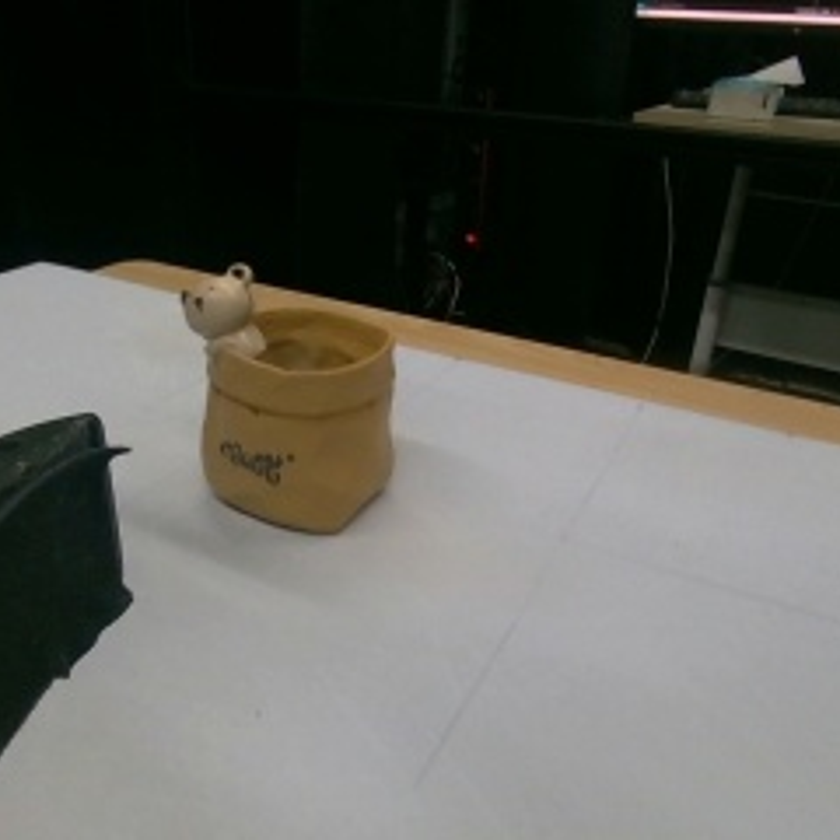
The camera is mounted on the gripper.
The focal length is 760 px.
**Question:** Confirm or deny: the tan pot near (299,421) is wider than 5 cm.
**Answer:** yes

